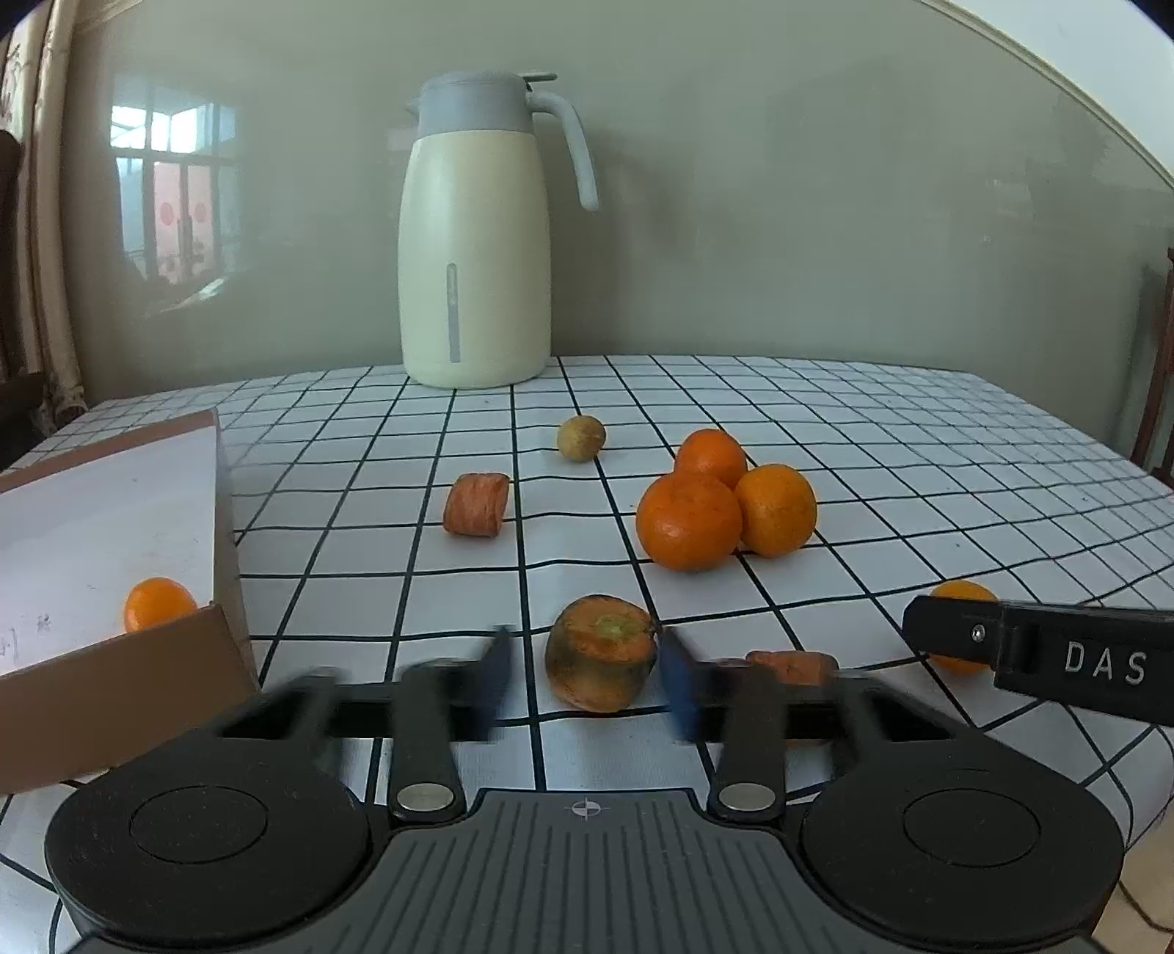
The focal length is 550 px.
Q: so where's the cream thermos jug relative to the camera? x, y, z please, in inches, axes x right, y down, z forward.
A: (-3.3, -8.2, 14.7)
Q: What is the 3D position of the carrot stub relative to the camera, given as x, y, z in inches with axes x right, y down, z forward?
A: (0.1, 1.4, 5.3)
